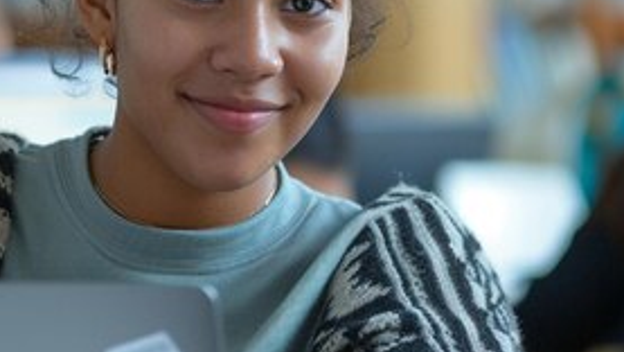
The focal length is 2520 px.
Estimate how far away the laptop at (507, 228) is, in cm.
469.1
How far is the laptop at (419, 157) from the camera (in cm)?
395.4
